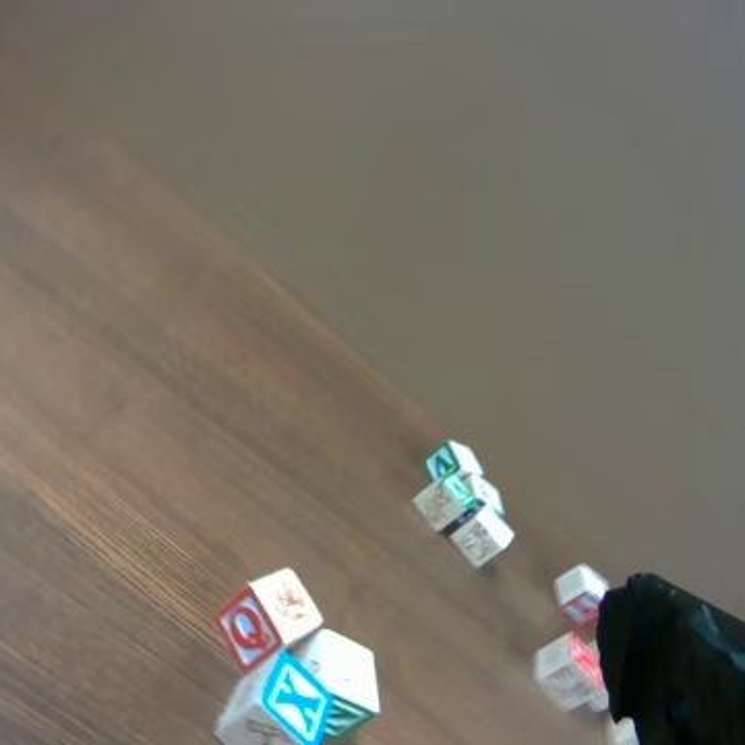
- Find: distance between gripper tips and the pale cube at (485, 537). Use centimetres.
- 42.5 centimetres
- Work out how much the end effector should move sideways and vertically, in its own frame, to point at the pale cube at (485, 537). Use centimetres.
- right: 13.9 centimetres, then down: 24.9 centimetres
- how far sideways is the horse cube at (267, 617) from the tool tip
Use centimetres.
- left: 1.1 centimetres
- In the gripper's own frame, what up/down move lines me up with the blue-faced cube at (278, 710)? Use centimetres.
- down: 15.5 centimetres
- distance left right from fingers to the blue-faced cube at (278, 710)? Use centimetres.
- left: 0.6 centimetres
